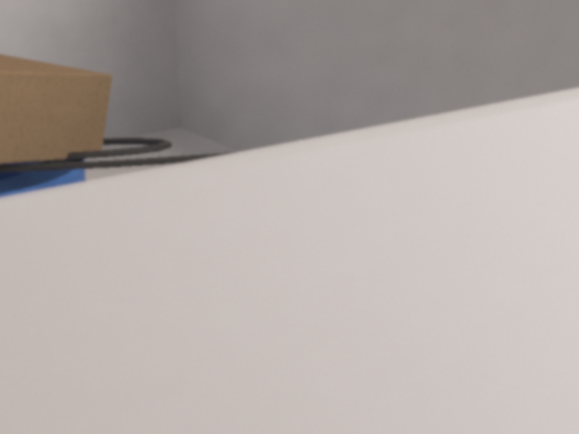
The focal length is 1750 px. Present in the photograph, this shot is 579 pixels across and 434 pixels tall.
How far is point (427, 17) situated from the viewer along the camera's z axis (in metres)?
0.763

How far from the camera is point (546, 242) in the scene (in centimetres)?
33.1

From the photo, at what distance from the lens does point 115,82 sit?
948 mm

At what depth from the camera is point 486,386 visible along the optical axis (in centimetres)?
33.2

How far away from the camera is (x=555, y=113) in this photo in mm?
324

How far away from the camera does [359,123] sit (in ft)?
2.705

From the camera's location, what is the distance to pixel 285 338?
303 millimetres
